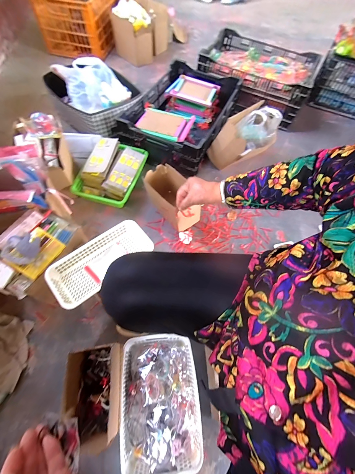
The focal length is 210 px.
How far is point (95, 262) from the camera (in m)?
0.557
